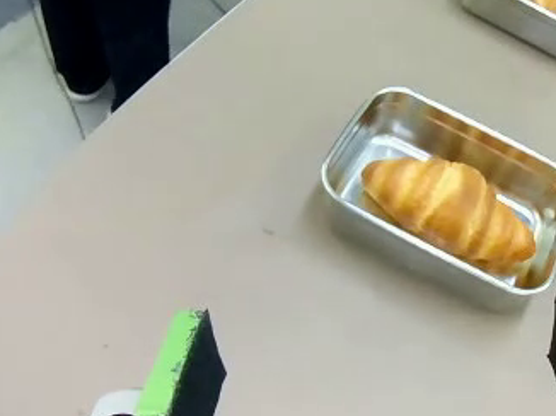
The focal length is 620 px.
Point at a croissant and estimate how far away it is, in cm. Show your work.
Position in the image: (437, 198)
Endpoints: (375, 162), (534, 251)
Span in the image = √((534 - 375)² + (251 - 162)²) = 182 px
Real span ≈ 14.3 cm
Distance = focal length × real span / span in the image = 620 × 14.3 / 182 = 48.7 cm
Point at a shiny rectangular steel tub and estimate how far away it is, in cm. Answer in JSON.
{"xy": [399, 125], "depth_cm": 50.7}
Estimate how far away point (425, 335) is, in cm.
43.0
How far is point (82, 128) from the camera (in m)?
1.502
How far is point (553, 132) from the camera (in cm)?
58.3
